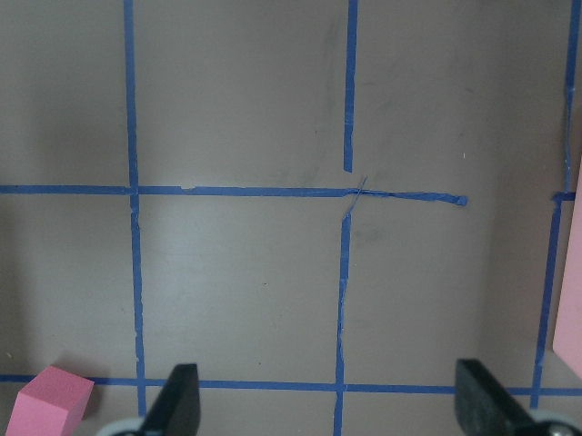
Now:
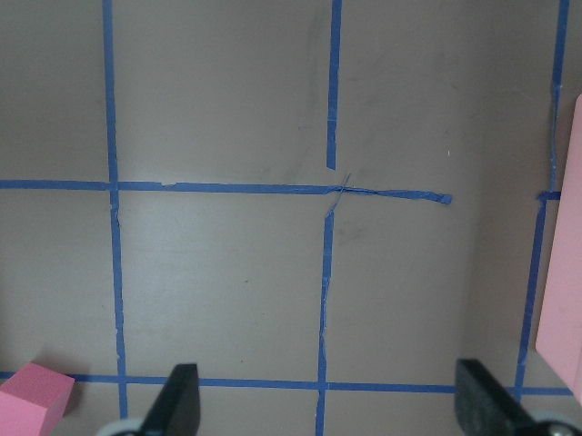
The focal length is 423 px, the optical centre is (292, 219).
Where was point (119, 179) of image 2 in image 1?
[139, 183]
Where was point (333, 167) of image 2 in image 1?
[350, 170]
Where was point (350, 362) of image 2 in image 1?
[368, 364]
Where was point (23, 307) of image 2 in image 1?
[44, 311]
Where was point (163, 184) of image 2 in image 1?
[182, 188]
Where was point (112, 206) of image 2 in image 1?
[132, 210]
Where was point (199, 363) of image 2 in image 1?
[218, 366]
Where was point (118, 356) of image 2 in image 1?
[137, 359]
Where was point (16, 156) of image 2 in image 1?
[39, 162]
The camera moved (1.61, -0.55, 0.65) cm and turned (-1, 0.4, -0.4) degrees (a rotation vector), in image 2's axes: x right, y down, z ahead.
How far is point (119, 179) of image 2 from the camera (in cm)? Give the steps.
Match in image 1: (139, 183)
Lens distortion: small
Without the rotation = (139, 183) rotated by (1, -0.4, 0.4) degrees = (136, 174)
Shift in x = 136 − 119 = 17 px
Pixels from centre = 136 − 292 = -156 px
Depth = (focal length × move right − pixels from centre × move ahead) ÷ shift = (423 × 1.61 − (-156) × 0.65) ÷ 17 = (681.03 − (-101.4)) ÷ 17 = 782.43 ÷ 17 = 46.0 cm
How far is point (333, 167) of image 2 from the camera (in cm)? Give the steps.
Match in image 1: (350, 170)
Lens distortion: small
Without the rotation = (350, 170) rotated by (1, -0.4, 0.4) degrees = (347, 163)
Shift in x = 347 − 333 = 14 px
Pixels from centre = 347 − 292 = 55 px
Depth = (focal length × move right − pixels from centre × move ahead) ÷ shift = (423 × 1.61 − 55 × 0.65) ÷ 14 = (681.03 − 35.75) ÷ 14 = 645.28 ÷ 14 = 46.1 cm
